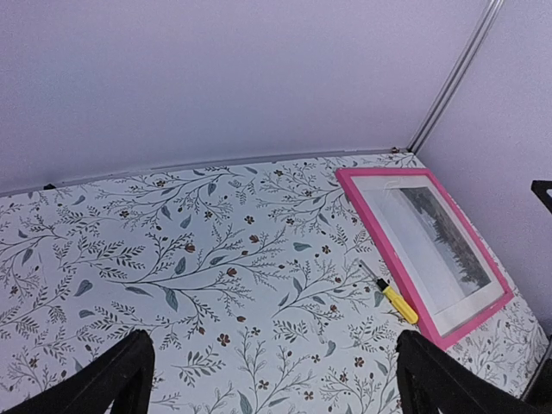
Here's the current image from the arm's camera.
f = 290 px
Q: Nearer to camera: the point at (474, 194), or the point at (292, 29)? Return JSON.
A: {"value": "point at (292, 29)"}
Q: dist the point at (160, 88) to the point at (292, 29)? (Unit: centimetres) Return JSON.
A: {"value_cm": 24.2}
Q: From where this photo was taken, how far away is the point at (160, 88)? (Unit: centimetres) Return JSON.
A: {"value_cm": 42.8}
